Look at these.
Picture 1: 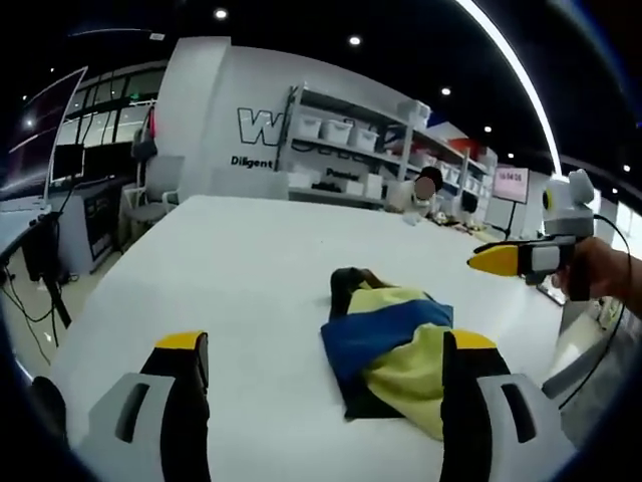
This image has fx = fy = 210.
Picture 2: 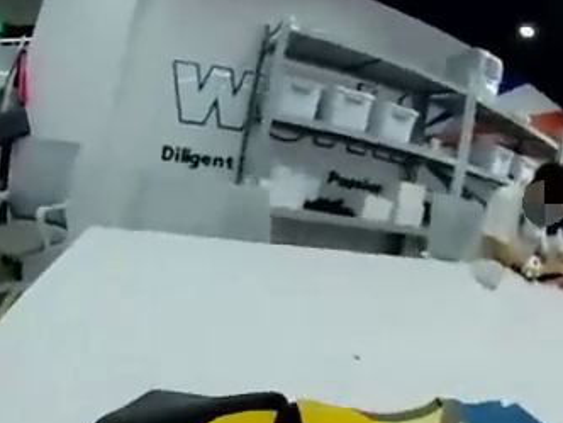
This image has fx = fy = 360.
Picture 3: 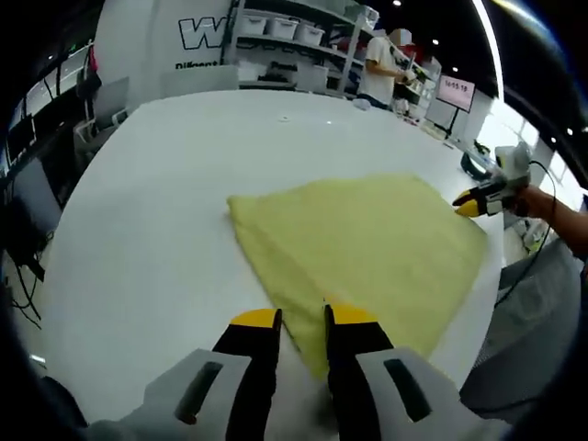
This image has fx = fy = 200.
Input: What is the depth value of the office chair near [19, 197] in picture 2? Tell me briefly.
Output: I'd estimate 172.5 centimeters.
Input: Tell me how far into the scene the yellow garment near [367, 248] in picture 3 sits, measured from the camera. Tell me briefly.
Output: The depth is 18.0 centimeters.
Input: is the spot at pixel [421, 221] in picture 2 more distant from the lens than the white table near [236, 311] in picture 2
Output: yes
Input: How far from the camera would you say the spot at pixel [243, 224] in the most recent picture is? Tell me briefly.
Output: Roughly 17.2 centimeters from the viewpoint.
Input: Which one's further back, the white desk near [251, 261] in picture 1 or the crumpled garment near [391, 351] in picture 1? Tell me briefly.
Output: The white desk is further away.
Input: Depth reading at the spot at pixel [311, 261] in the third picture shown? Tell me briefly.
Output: I'd say 15.8 centimeters.
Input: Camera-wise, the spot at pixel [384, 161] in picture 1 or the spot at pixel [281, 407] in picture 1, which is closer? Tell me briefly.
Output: Going with the spot at pixel [281, 407] in picture 1.
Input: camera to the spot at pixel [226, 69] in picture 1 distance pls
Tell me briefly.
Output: About 180.9 centimeters from the camera.
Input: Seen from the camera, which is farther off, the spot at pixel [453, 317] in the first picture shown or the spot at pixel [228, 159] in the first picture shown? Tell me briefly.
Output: I think the spot at pixel [228, 159] in the first picture shown.
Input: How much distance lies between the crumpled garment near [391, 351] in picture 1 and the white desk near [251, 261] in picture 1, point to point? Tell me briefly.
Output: Approximately 31.0 centimeters.
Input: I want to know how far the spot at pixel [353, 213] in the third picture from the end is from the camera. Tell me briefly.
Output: About 109.3 centimeters from the camera.
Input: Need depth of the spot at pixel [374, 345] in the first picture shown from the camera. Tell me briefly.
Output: 18.2 centimeters, roughly.
